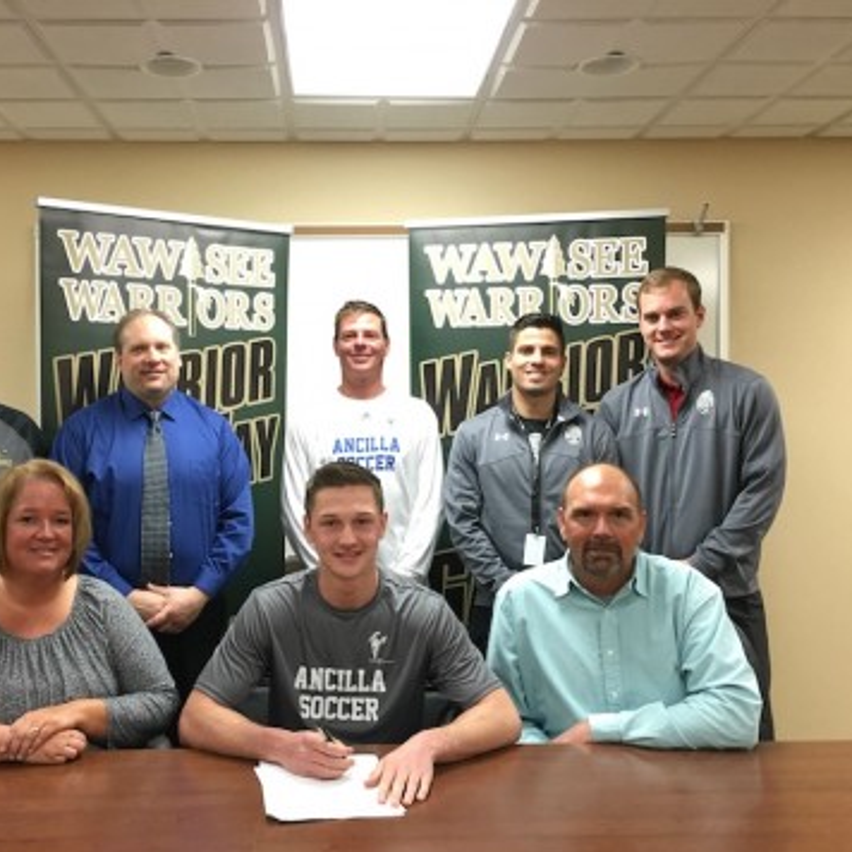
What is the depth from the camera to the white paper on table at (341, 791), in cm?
173.0
